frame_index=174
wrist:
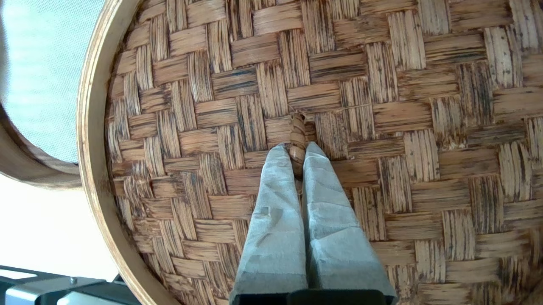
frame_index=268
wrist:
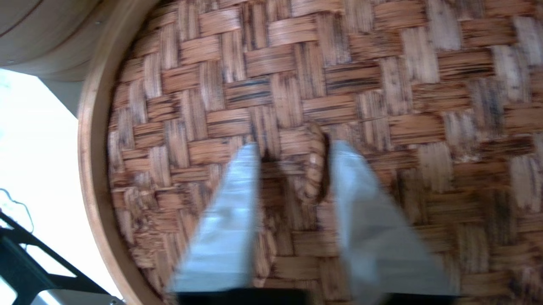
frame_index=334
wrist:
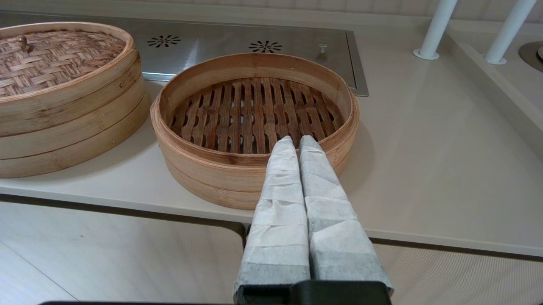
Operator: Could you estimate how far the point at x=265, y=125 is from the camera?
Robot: 415 millimeters
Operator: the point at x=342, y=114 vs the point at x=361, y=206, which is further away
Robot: the point at x=342, y=114
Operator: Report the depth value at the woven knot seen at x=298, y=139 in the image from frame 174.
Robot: 146 millimeters
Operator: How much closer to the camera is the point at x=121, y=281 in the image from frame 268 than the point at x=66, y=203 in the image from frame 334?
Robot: 184 millimeters
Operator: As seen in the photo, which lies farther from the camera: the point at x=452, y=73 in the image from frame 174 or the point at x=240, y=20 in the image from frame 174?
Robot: the point at x=240, y=20 in the image from frame 174
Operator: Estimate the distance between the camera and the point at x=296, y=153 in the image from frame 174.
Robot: 140 millimeters
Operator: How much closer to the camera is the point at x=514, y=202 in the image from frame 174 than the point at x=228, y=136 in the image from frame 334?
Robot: 259 millimeters
